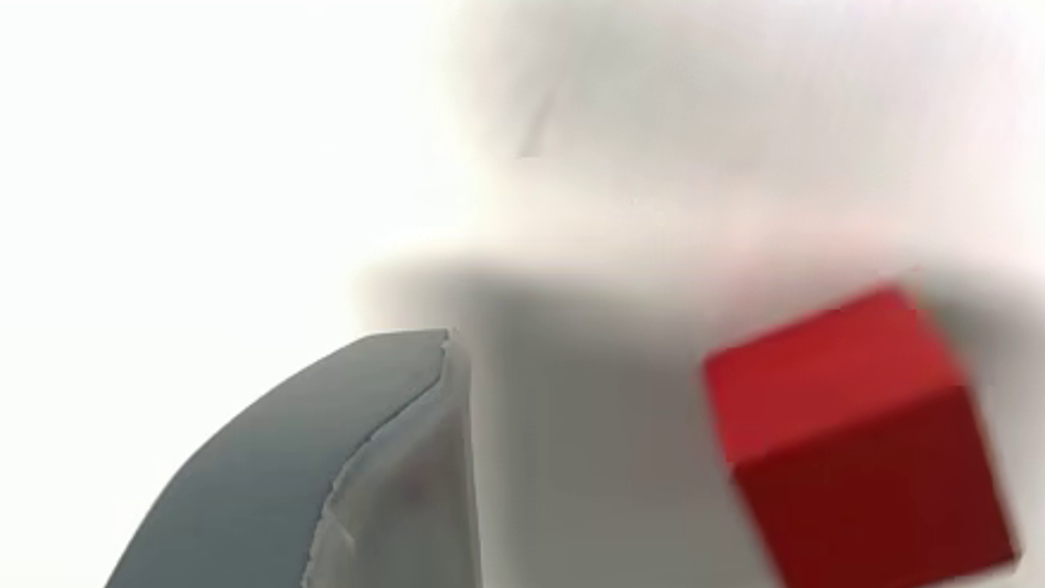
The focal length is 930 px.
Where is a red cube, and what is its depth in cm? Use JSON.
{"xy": [858, 451], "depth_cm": 14.8}
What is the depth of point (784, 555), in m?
0.159
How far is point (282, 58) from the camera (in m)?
0.166
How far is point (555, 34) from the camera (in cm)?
15.9
